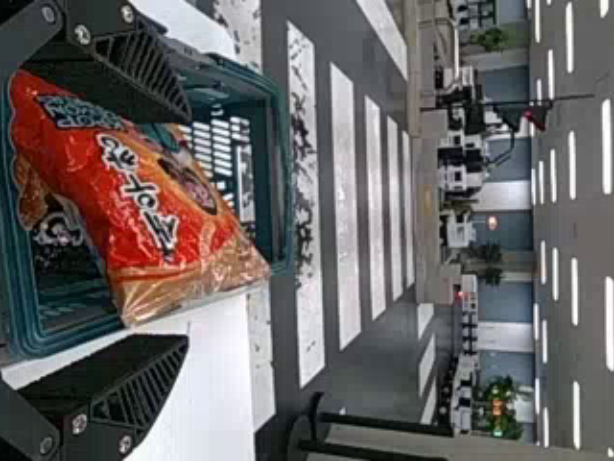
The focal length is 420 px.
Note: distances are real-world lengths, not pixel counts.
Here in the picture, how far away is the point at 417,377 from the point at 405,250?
2213mm

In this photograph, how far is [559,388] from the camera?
8.700m

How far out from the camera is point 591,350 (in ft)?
20.622

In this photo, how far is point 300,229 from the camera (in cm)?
265.2

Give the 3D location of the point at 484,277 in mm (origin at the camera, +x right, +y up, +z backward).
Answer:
(6248, -1659, -14178)

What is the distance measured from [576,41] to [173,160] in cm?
851.0

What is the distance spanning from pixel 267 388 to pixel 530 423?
12056 millimetres

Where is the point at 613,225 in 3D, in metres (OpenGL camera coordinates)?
(4.022, 0.062, -5.130)

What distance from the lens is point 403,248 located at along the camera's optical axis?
562.6cm

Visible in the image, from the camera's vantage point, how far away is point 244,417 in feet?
2.193

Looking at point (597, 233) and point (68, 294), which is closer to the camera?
point (68, 294)

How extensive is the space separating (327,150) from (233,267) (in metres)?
2.836

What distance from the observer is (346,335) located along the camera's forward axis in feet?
11.180

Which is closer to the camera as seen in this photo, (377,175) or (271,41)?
(271,41)

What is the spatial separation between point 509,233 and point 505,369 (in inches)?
183.92

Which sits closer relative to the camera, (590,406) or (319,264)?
(319,264)

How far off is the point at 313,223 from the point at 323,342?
0.849 metres

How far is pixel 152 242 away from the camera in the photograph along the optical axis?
26.6 centimetres

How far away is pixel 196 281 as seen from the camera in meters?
0.293

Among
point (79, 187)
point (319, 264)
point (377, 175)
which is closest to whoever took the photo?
point (79, 187)

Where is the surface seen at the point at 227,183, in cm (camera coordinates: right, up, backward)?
(-9.2, 5.5, -49.7)

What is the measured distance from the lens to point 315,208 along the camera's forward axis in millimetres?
2874

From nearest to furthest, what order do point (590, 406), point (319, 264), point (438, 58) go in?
point (319, 264)
point (590, 406)
point (438, 58)
